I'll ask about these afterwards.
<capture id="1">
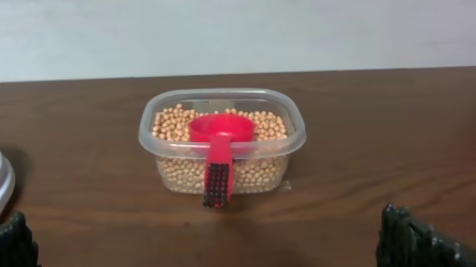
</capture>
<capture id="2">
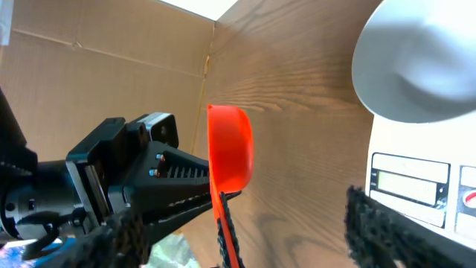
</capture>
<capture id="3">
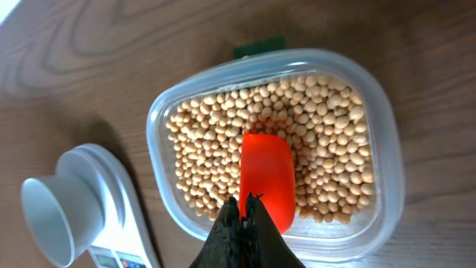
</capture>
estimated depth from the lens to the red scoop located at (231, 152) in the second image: 14.7 cm
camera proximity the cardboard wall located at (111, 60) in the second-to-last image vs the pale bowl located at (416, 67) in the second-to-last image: The pale bowl
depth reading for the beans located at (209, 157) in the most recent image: 18.4 cm
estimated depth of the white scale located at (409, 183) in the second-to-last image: 22.2 cm
